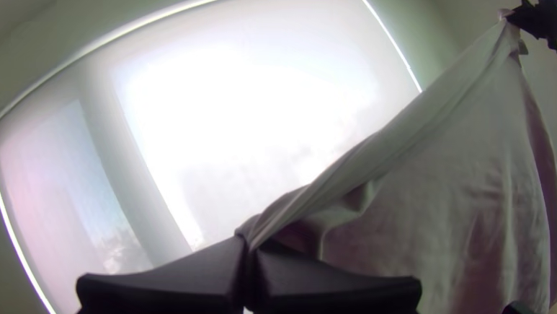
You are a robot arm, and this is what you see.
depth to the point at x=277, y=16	889 millimetres.
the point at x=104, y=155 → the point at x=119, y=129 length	96 millimetres.
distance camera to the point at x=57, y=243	548 millimetres.
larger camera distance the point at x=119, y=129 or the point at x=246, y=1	The point at x=246, y=1.
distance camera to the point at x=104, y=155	647 millimetres.
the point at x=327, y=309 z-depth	39 millimetres.
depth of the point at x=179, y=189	702 millimetres.
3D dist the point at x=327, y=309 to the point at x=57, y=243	938 millimetres.
